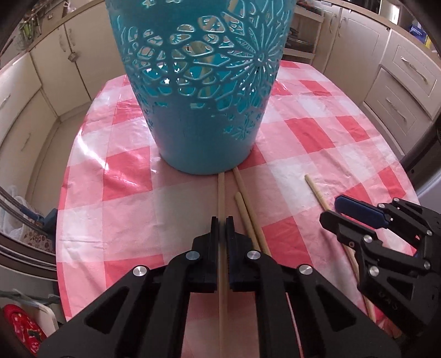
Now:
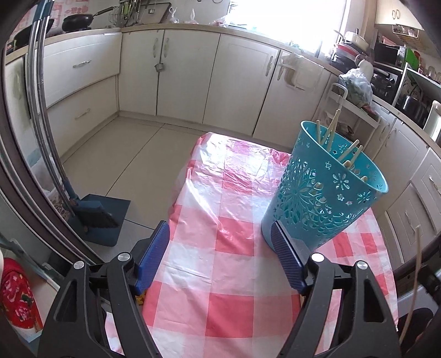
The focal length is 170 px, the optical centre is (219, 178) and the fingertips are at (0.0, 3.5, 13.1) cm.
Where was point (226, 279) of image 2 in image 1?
[119, 236]
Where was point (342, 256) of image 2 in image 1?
[317, 150]
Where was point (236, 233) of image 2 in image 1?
[126, 167]
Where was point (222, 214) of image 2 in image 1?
[110, 153]
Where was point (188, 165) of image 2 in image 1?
[83, 123]
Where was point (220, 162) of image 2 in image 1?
[113, 100]
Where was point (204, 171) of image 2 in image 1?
[94, 118]
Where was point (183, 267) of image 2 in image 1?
[75, 236]
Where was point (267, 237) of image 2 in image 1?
[165, 156]
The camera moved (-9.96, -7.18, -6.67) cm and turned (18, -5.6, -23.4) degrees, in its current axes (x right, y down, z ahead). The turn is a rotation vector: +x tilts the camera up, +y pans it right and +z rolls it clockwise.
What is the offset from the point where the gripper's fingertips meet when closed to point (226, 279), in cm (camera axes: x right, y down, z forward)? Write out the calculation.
In image 1: (119, 236)
Lens distortion: too large to triangulate
Estimated depth ≈ 17.6 cm
Right of the camera ≈ 0.8 cm
Down from the camera ≈ 12.0 cm
From the fingertips = (right, down, depth) - fingertips = (0.8, 12.0, 17.6) - (0.0, 3.5, 13.1) = (0.8, 8.5, 4.5) cm
Between the fingers? no
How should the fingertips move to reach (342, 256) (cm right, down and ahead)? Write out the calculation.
In image 1: (317, 150)
Lens distortion: too large to triangulate
Estimated depth ≈ 22.2 cm
Right of the camera ≈ 22.3 cm
Down from the camera ≈ 14.1 cm
From the fingertips = (right, down, depth) - fingertips = (22.3, 14.1, 22.2) - (0.0, 3.5, 13.1) = (22.3, 10.6, 9.1) cm
Between the fingers? no
